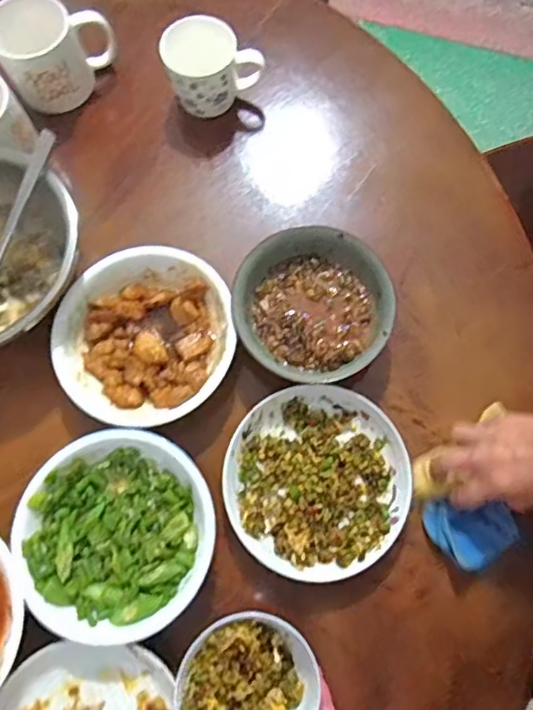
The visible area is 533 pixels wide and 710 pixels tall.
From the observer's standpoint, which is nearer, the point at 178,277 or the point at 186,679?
the point at 186,679

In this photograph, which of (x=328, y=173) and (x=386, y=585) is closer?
(x=386, y=585)

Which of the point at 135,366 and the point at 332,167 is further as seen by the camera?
the point at 332,167

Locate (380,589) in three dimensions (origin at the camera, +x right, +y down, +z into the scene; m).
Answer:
(0.113, 0.227, 0.552)

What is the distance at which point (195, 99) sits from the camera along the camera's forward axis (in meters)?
0.64

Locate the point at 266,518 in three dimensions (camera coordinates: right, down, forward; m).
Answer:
(0.002, 0.156, 0.551)

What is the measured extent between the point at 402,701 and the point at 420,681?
25 millimetres

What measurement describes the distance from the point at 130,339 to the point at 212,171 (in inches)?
9.62

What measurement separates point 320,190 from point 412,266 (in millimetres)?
144

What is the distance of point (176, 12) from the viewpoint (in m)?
0.73

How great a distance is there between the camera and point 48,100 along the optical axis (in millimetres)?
650

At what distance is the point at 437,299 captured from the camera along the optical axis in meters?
0.64

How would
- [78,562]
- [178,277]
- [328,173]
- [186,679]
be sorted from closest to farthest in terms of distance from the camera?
[186,679], [78,562], [178,277], [328,173]

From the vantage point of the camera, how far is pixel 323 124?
0.67 metres

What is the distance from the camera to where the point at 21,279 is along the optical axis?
0.61 m

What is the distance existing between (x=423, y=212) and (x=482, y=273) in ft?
0.34

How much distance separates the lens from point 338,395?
1.860 feet

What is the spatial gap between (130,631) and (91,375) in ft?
0.78

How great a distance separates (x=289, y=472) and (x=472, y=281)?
0.31 meters

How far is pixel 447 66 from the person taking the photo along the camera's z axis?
1797mm

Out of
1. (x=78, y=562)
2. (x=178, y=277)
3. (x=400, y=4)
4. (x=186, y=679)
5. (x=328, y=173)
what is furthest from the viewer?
(x=400, y=4)

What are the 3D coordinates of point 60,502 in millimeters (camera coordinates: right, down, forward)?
(-191, 136, 543)

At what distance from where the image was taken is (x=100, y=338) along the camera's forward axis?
584 millimetres
